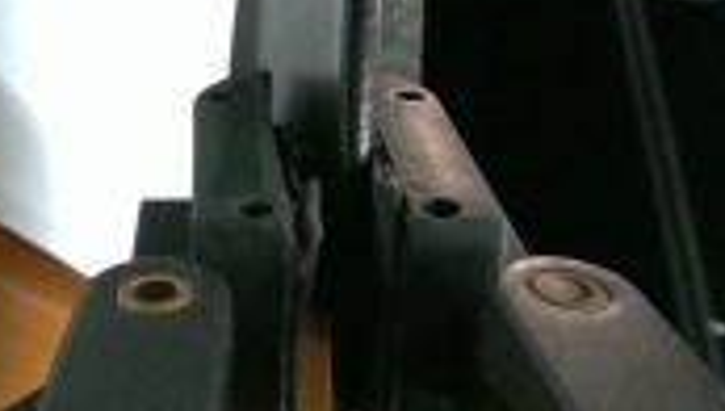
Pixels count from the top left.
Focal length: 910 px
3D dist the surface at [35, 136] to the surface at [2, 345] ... 2.7 in
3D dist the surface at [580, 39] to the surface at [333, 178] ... 55.1 in
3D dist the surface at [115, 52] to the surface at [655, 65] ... 47.7 in
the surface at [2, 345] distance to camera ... 9.2 in
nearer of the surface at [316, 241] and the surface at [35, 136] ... the surface at [316, 241]
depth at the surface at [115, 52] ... 13.3 in
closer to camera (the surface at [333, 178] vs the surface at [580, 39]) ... the surface at [333, 178]
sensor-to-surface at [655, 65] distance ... 55.9 in
